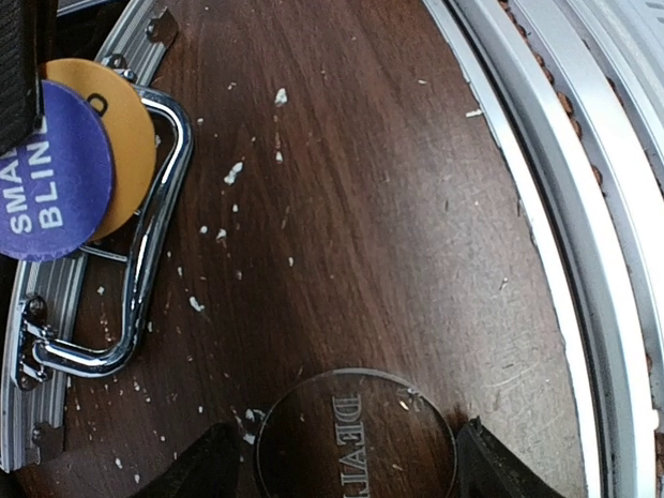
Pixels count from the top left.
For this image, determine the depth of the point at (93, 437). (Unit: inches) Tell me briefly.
Along the camera's viewing axis, the point at (93, 437) is 4.4 inches out.

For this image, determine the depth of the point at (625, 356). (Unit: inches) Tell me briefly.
Along the camera's viewing axis, the point at (625, 356) is 3.4 inches out.

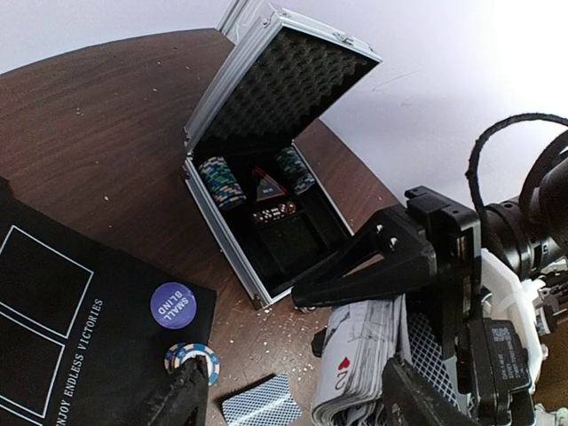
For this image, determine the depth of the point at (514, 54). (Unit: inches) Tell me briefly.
Along the camera's viewing axis, the point at (514, 54) is 17.0 inches out.

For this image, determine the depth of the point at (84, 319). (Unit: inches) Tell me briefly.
Along the camera's viewing axis, the point at (84, 319) is 8.6 inches out.

